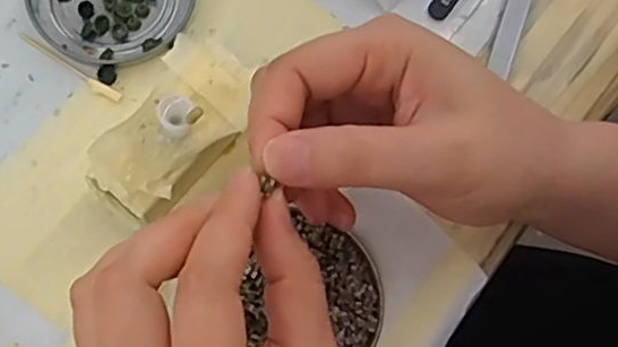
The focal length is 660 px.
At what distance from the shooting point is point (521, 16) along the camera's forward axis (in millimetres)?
336

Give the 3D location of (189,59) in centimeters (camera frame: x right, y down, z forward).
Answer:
(-5.1, -4.8, 27.8)

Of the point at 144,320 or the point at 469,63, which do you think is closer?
the point at 144,320

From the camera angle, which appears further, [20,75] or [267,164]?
[20,75]

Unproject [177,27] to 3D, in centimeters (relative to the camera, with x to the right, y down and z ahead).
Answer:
(-6.4, -7.0, 31.5)

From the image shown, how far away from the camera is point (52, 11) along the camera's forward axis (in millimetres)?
309

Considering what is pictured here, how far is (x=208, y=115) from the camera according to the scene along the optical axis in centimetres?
27.0

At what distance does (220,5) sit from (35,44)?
9.1 centimetres

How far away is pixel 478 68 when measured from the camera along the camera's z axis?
9.53 inches

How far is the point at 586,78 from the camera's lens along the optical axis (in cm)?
33.5

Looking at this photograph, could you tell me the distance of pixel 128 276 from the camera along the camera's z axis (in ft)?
0.598

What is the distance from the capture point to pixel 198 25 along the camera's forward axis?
0.317 metres

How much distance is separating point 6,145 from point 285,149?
15.2 cm

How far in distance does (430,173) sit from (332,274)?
3.33 inches

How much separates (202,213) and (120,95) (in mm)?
120

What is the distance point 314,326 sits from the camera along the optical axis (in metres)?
0.209

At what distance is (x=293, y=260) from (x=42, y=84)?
16.5 cm

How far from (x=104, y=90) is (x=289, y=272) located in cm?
14.6

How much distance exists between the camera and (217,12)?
32.0cm

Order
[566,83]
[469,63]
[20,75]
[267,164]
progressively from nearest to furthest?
[267,164] < [469,63] < [20,75] < [566,83]

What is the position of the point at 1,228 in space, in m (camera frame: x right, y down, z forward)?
(-0.136, 0.024, 0.277)

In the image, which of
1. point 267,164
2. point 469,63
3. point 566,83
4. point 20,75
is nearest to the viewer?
point 267,164

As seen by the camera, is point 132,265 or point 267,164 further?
point 267,164
